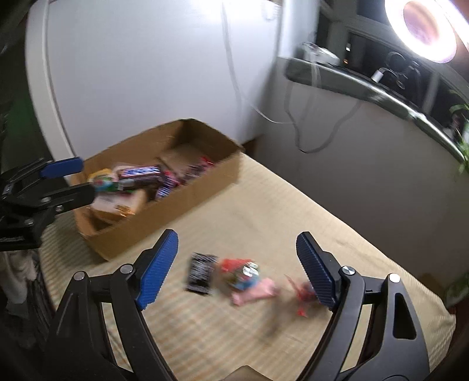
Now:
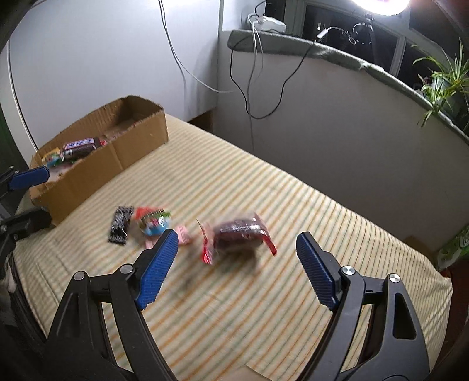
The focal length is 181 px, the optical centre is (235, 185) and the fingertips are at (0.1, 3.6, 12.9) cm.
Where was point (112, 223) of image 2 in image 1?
[190, 271]
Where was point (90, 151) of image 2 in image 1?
[153, 182]
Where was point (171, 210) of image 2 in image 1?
[256, 262]
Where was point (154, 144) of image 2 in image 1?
[226, 183]
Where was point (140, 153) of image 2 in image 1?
[211, 192]
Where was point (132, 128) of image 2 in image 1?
[212, 170]
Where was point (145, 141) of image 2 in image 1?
[220, 182]
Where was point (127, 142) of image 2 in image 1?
[205, 184]
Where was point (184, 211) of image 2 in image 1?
[268, 263]
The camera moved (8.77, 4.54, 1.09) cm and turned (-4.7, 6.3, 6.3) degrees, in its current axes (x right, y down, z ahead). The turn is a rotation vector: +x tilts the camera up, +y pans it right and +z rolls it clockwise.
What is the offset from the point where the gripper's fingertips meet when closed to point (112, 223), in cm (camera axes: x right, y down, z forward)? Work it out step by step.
Same point in image 1: (190, 271)
Lens distortion: too large to triangulate
Depth ≈ 17.7 cm
Right of the camera ≈ -14.8 cm
Down from the camera ≈ 4.6 cm
Offset = (right, down, depth) - fingertips = (-14.8, 4.6, 17.7) - (0.1, 3.6, 12.9) = (-14.9, 1.0, 4.8) cm
Between the fingers? no
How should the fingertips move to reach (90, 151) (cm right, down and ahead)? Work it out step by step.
Same point in image 1: (153, 182)
Lens distortion: too large to triangulate
Depth ≈ 21.3 cm
Right of the camera ≈ -22.9 cm
Down from the camera ≈ -5.4 cm
Offset = (right, down, depth) - fingertips = (-22.9, -5.4, 21.3) - (0.1, 3.6, 12.9) = (-23.0, -9.0, 8.4) cm
Between the fingers? no
